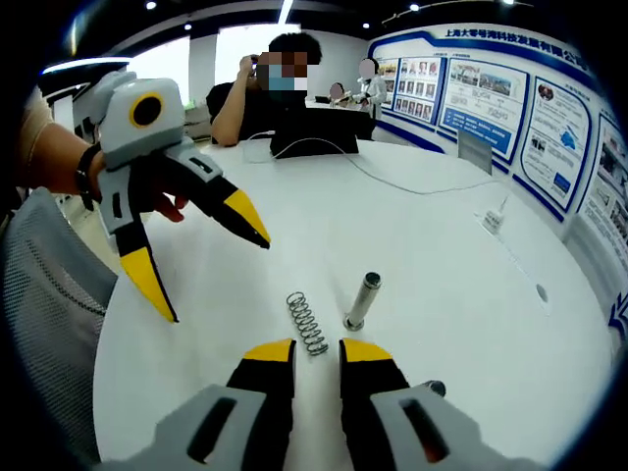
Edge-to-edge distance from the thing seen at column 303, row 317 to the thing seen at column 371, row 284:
2.0 cm
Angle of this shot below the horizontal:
39°
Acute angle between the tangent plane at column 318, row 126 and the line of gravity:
22°
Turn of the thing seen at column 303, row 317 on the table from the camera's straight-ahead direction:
26°
